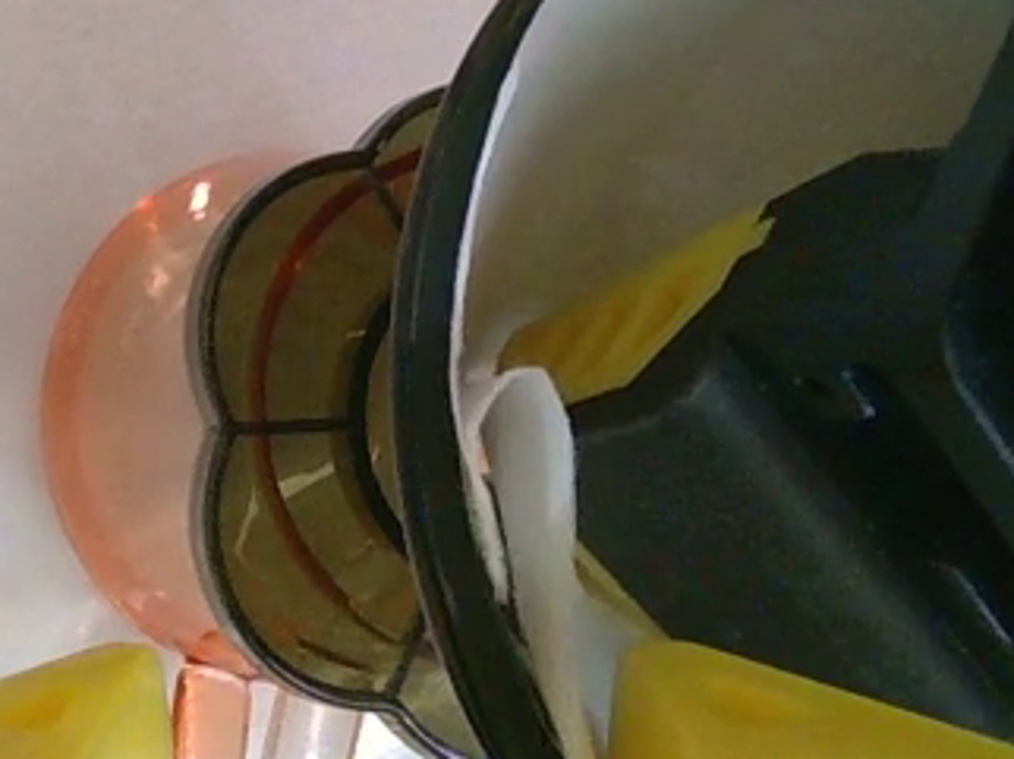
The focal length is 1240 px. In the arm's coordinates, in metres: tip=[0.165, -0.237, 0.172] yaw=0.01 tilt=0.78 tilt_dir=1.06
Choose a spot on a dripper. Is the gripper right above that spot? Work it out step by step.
Dripper: pixel (310, 451)
Going straight down, the gripper lands at: (390, 705)
Error right in the picture ≈ 0.019 m, after correcting for the viewing angle (in raw pixels, the point is left of the landing spot)
Error up in the picture ≈ 0.022 m
Picture right, in the arm's axes = (cos(yaw), sin(yaw)) = (cos(0.01), sin(0.01)) = (1.000, 0.010)
Picture up, in the arm's axes = (-sin(yaw), cos(yaw)) = (-0.010, 1.000)
Move = error right × picture right + error up × picture up = 0.019 × (1.000, 0.010) + 0.022 × (-0.010, 1.000) = (0.019, 0.022) m
Goal = tip + move = (0.165, -0.237) + (0.019, 0.022) = (0.184, -0.215) m
Length of the move = √(0.019² + 0.022²) = 0.029 m
Lined up (within 0.02 m)? 0.029 ≥ 0.02, so no
